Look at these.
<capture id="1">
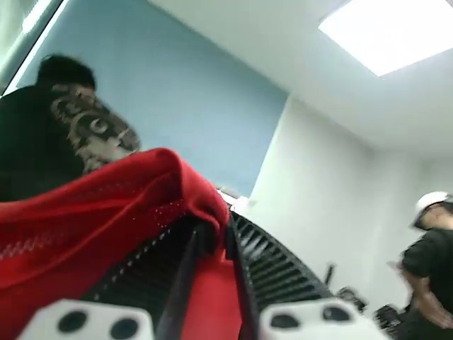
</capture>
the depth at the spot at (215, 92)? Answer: It's roughly 2.35 metres from the lens.
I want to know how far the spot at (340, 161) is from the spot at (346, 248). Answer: Straight line: 0.74 metres.
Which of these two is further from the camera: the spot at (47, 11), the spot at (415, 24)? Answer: The spot at (47, 11) is more distant.
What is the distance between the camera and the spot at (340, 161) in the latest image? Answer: Depth: 2.78 metres.
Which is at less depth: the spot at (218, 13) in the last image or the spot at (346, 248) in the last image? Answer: The spot at (218, 13) in the last image is the nearer one.
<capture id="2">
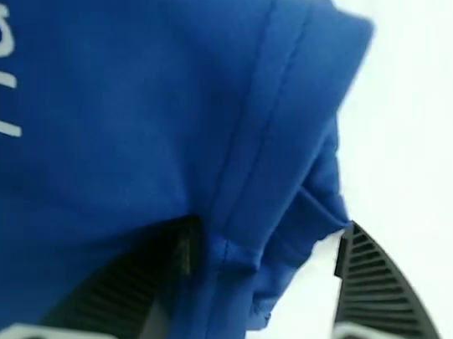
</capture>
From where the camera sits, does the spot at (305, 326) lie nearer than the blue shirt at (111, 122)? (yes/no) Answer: no
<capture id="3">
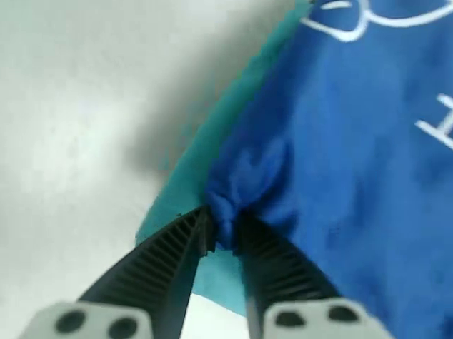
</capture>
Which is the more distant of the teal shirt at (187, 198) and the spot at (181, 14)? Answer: Looks like the spot at (181, 14).
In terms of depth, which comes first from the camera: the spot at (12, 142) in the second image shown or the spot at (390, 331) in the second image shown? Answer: The spot at (390, 331) in the second image shown sits closer.
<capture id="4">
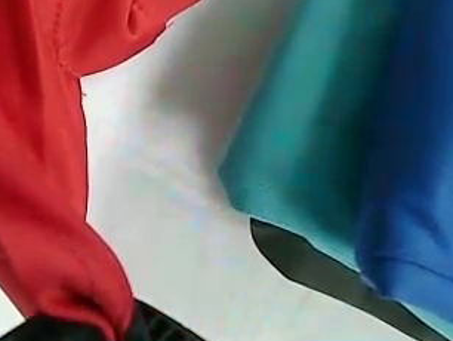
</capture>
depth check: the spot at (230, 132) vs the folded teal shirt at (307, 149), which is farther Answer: The spot at (230, 132).
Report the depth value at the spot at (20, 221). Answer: It's roughly 0.13 metres from the lens.
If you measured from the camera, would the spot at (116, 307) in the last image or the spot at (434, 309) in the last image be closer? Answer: The spot at (116, 307) in the last image, by the look of it.
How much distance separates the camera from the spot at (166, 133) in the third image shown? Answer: 0.18 metres or so.
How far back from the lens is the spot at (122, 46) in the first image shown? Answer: Somewhere near 2.11 metres.
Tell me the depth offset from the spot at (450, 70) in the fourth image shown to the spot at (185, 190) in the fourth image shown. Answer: Just about 0.06 metres.
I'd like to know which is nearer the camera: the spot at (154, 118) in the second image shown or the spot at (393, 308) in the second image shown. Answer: The spot at (393, 308) in the second image shown, I think.
